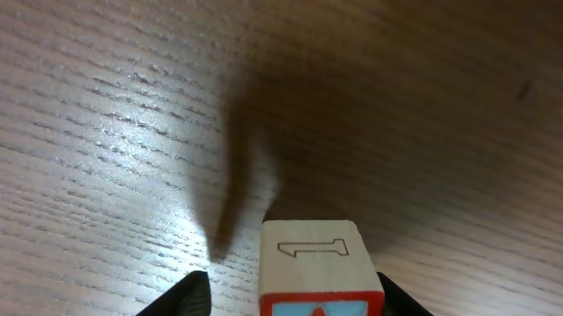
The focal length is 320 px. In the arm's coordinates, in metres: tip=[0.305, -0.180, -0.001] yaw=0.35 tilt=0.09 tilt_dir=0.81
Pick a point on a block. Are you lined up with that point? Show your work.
Block: pixel (319, 288)
Spot straight below the gripper: (281, 288)
Error right in the image ≈ 0.008 m
Error up in the image ≈ 0.015 m
Image right, in the arm's axes = (cos(yaw), sin(yaw)) = (cos(0.35), sin(0.35)) = (0.939, 0.343)
Image up, in the arm's axes = (-sin(yaw), cos(yaw)) = (-0.343, 0.939)
Move = error right · image right + error up · image up = 0.008 · (0.939, 0.343) + 0.015 · (-0.343, 0.939) = (0.002, 0.017) m
New position = tip + move = (0.305, -0.180) + (0.002, 0.017) = (0.307, -0.163) m
Length of the move = √(0.002² + 0.017²) = 0.017 m
Lined up (within 0.02 m)? 0.017 < 0.02, so yes
